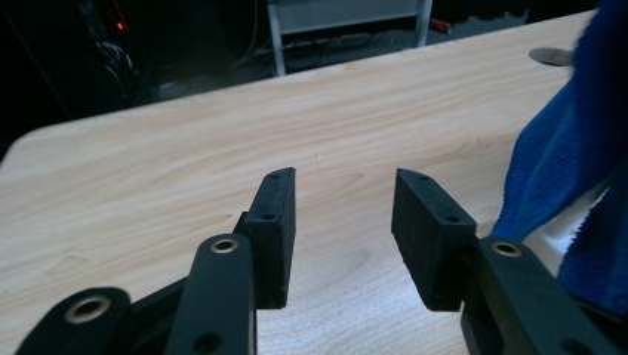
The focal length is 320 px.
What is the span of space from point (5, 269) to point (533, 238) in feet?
1.018

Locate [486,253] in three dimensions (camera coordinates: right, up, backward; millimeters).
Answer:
(36, -16, -67)

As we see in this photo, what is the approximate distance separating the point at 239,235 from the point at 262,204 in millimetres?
11

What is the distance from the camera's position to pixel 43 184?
9.95 inches

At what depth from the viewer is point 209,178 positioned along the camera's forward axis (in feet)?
0.807

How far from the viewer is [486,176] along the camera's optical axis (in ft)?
0.755

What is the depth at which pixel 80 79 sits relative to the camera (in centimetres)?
107.9

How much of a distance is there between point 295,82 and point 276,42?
1.217m

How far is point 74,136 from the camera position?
29.5 centimetres

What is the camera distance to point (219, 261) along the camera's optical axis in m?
0.064

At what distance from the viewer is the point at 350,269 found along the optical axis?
185 millimetres

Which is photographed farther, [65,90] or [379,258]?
[65,90]

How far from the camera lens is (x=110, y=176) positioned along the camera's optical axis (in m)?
0.254

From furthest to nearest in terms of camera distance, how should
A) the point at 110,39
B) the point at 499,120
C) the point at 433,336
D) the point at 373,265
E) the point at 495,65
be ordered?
the point at 110,39 > the point at 495,65 > the point at 499,120 > the point at 373,265 > the point at 433,336

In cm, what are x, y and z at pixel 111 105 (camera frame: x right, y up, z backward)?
(-75.6, 27.0, -118.9)

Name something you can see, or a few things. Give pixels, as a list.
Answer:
- towel (569, 161)

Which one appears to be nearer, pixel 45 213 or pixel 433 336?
pixel 433 336

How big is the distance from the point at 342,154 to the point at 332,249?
88mm
